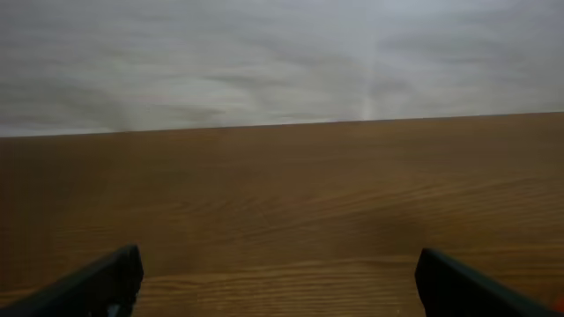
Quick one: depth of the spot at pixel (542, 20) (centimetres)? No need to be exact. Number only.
58
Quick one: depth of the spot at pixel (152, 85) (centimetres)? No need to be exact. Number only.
58
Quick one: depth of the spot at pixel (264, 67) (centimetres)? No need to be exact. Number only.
59
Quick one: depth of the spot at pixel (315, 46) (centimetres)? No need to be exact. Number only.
57
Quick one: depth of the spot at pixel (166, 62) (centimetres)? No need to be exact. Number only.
57
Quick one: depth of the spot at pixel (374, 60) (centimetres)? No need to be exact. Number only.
60
